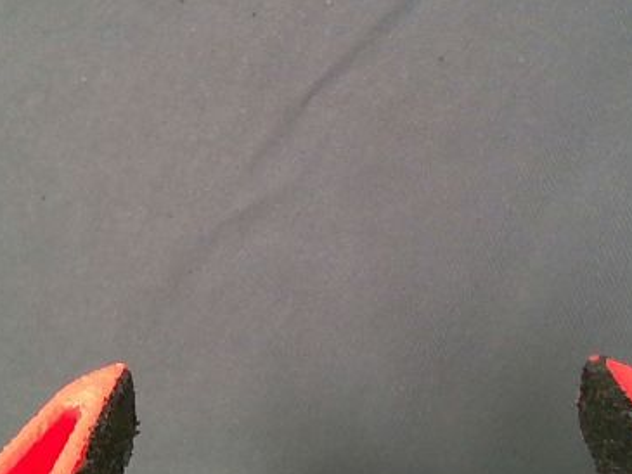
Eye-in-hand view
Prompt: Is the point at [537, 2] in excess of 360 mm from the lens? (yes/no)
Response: No.

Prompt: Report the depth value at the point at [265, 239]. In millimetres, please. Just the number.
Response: 182

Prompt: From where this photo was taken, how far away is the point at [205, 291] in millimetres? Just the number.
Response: 183

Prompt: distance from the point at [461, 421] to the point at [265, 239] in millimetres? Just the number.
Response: 71

